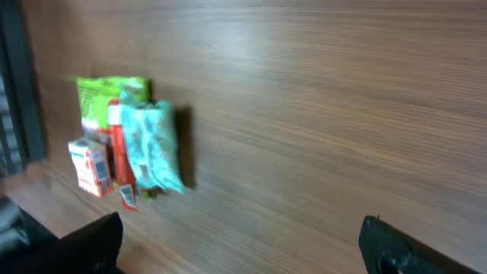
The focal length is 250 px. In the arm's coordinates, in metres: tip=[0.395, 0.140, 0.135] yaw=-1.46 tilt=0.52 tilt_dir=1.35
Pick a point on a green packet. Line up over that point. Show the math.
Green packet: pixel (99, 90)
Where the gripper would land: (320, 138)
Gap right in the picture ≈ -0.293 m
Gap up in the picture ≈ 0.031 m
Picture right, in the arm's axes = (cos(yaw), sin(yaw)) = (cos(-1.46), sin(-1.46)) = (0.111, -0.994)
Picture up, in the arm's axes = (-sin(yaw), cos(yaw)) = (0.994, 0.111)
Move = gap right × picture right + gap up × picture up = -0.293 × (0.111, -0.994) + 0.031 × (0.994, 0.111) = (-0.002, 0.295) m
Goal = tip + move = (0.395, 0.140) + (-0.002, 0.295) = (0.393, 0.435) m
Length of the move = √((-0.002)² + 0.295²) = 0.295 m
Lined up already (within 0.02 m)? 0.295 ≥ 0.02, so no
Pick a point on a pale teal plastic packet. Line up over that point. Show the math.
Pale teal plastic packet: pixel (146, 117)
Where the gripper would land: (320, 138)
Gap right in the picture ≈ -0.181 m
Gap up in the picture ≈ 0.007 m
Picture right, in the arm's axes = (cos(yaw), sin(yaw)) = (cos(-1.46), sin(-1.46)) = (0.111, -0.994)
Picture up, in the arm's axes = (-sin(yaw), cos(yaw)) = (0.994, 0.111)
Move = gap right × picture right + gap up × picture up = -0.181 × (0.111, -0.994) + 0.007 × (0.994, 0.111) = (-0.013, 0.181) m
Goal = tip + move = (0.395, 0.140) + (-0.013, 0.181) = (0.382, 0.321) m
Length of the move = √((-0.013)² + 0.181²) = 0.181 m
Lined up already (within 0.02 m)? 0.181 ≥ 0.02, so no
